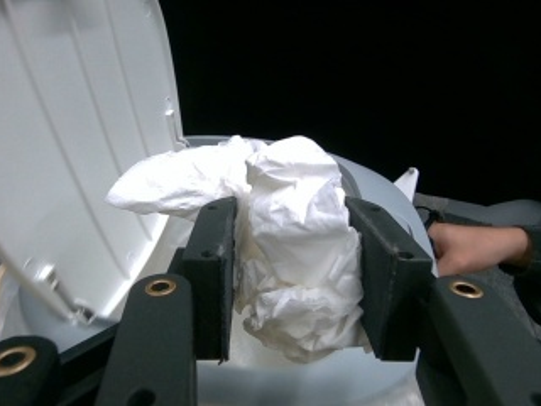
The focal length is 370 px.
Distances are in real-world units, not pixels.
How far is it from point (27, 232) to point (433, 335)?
13.4cm

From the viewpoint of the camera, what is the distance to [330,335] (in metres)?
0.09

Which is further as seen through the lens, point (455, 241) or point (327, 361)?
point (455, 241)

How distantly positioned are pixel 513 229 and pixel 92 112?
46.8 centimetres

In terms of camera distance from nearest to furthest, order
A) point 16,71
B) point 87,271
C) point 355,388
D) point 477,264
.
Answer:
1. point 16,71
2. point 355,388
3. point 87,271
4. point 477,264

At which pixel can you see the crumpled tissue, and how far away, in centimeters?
[296, 246], 8.8 centimeters

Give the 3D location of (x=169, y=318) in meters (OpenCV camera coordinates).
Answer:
(-0.017, 0.019, 0.060)

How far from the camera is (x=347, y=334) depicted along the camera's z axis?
0.09 m

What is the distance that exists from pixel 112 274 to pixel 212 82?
1166mm

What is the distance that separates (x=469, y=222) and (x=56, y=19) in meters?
1.63

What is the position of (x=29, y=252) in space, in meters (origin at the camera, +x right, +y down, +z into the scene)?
(-0.088, 0.018, 0.129)

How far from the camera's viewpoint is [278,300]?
0.284ft

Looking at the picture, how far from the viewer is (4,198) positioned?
118 millimetres

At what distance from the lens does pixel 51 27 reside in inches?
5.46

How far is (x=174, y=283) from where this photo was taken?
0.225 feet

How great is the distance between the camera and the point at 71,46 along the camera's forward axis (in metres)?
0.15

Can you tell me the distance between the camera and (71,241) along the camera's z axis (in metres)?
0.16

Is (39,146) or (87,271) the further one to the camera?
(87,271)
